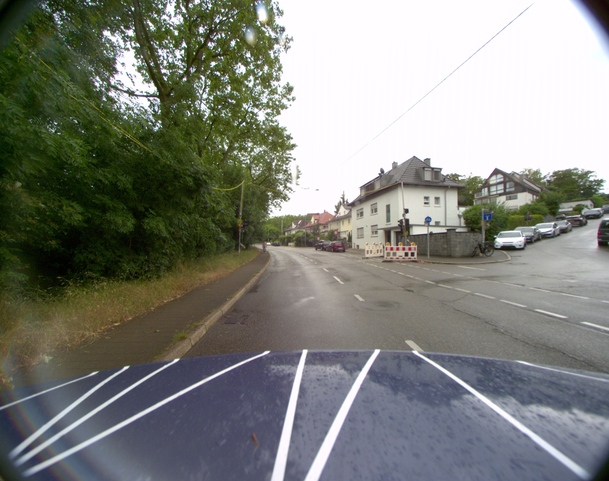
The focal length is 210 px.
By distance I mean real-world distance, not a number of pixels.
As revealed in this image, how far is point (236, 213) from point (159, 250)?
932 centimetres

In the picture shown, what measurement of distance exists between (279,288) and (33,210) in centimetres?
588

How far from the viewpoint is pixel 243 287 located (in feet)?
24.1

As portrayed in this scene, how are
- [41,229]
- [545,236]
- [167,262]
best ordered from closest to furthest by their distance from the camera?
[41,229] → [167,262] → [545,236]

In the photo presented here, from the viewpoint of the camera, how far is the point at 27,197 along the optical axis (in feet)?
12.5

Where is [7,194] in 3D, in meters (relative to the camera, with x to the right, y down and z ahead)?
(-4.36, -0.71, 3.13)

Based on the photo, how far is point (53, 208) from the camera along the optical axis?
4093mm

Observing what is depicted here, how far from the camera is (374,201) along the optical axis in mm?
29058

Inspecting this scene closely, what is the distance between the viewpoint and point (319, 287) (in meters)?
7.67

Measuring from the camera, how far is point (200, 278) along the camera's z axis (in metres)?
8.21

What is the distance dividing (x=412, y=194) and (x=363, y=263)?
14.4 meters

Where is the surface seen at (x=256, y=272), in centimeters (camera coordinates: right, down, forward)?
(-235, 143, 1025)

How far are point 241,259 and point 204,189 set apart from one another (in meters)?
9.03

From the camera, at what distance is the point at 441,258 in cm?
1505

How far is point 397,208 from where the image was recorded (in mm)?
24100

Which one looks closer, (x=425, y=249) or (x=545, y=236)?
(x=425, y=249)

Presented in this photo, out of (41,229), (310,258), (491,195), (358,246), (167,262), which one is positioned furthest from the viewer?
(491,195)

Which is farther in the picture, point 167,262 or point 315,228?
point 315,228

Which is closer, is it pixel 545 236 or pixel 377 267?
pixel 377 267

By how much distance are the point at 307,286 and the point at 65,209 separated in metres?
6.42

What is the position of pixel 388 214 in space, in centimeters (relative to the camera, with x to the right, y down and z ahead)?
(994, -339, 2577)

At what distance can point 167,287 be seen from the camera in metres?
5.74

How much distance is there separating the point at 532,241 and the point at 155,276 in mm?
29671
